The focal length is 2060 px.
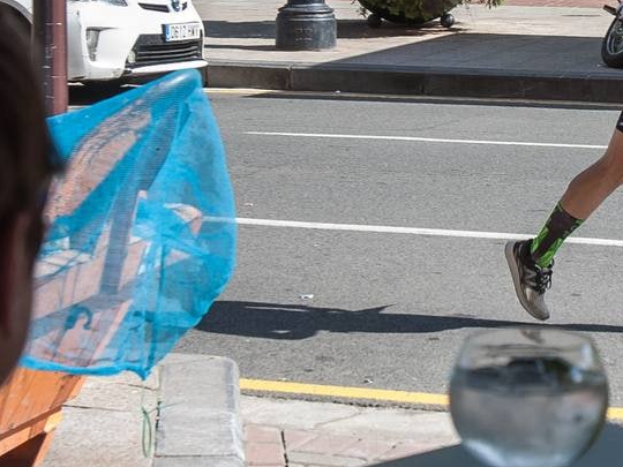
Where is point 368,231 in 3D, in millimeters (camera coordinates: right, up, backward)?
(253, 10, -9172)

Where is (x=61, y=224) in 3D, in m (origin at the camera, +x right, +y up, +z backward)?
(-0.54, 0.02, -4.65)

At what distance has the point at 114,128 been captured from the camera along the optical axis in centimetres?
476

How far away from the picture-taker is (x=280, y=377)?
6.72 m

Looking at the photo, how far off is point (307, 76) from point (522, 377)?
13.3 m

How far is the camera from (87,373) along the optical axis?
14.7ft

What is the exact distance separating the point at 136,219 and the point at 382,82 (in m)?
10.7

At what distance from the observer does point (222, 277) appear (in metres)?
4.73

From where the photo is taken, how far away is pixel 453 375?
227 centimetres

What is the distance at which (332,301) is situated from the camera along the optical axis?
7826 millimetres

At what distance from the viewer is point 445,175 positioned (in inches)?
422

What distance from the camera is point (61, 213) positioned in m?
4.65

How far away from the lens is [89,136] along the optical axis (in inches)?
188

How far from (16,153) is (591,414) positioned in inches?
35.3

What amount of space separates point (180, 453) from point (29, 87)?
3931mm

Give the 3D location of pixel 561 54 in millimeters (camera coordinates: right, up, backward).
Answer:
(1992, 1434, -16431)
